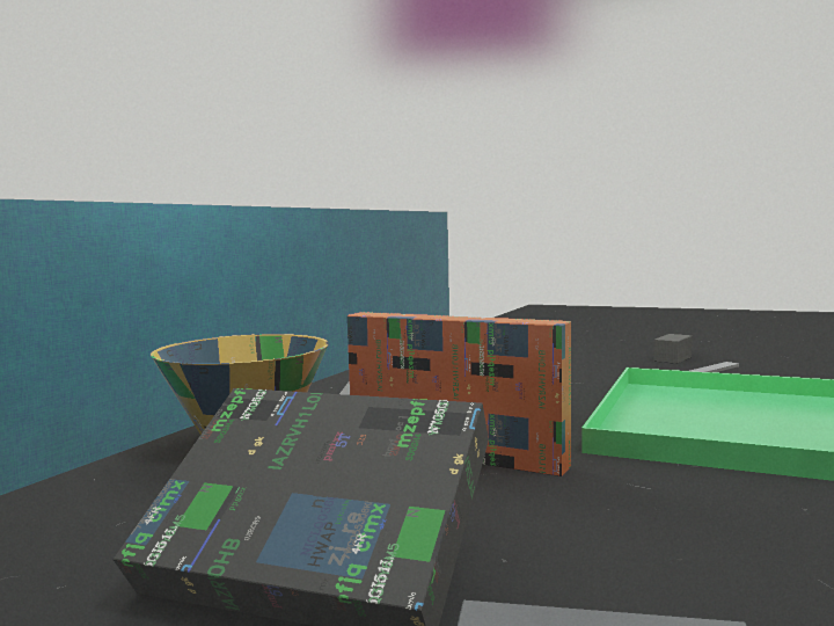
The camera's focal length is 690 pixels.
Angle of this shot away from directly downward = 83°
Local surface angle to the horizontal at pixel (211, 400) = 64°
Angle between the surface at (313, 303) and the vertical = 0°
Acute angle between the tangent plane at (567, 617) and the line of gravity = 90°
